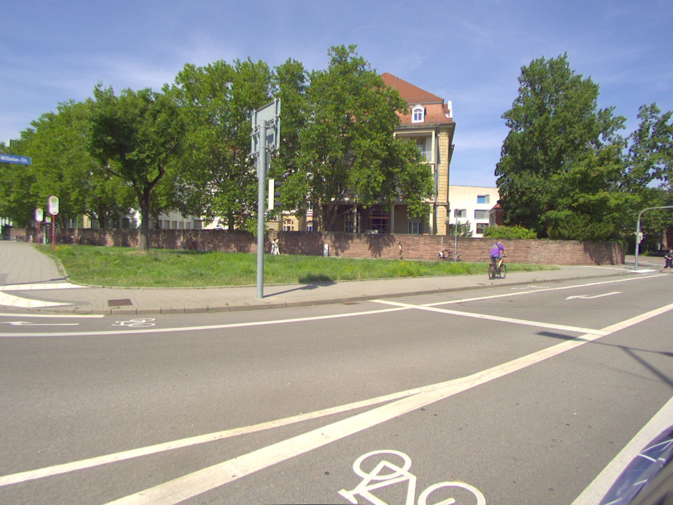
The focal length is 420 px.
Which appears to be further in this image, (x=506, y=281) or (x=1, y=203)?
(x=1, y=203)

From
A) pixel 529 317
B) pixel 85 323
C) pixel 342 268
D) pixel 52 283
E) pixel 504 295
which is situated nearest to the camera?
pixel 85 323

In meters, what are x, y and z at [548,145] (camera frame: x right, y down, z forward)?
(23.78, -11.59, 48.09)

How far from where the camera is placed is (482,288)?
16455mm

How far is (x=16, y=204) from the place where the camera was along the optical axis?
189 feet

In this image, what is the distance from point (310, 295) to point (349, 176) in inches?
1050

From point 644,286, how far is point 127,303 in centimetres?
2075

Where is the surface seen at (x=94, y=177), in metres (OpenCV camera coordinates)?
(-26.48, -7.88, 44.40)

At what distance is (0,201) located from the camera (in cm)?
5606

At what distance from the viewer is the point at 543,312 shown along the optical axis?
1049 centimetres

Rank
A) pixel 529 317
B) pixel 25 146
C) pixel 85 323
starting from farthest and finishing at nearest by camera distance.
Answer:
pixel 25 146 > pixel 529 317 > pixel 85 323

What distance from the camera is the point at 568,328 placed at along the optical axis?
8372 millimetres

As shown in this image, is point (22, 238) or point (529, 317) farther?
point (22, 238)

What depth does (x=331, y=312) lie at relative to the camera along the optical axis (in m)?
9.83

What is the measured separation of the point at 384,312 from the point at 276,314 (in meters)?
2.58

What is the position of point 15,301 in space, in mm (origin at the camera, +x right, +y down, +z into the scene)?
(-7500, 1088, 9397)

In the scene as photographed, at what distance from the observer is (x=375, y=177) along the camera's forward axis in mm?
35639

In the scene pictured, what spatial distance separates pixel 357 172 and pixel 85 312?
28731 mm

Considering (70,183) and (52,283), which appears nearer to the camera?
(52,283)

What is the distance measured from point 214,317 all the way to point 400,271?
1121 cm

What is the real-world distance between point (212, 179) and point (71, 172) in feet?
54.6

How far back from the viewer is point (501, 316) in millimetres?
9872

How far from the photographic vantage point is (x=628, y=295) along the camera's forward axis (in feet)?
48.6
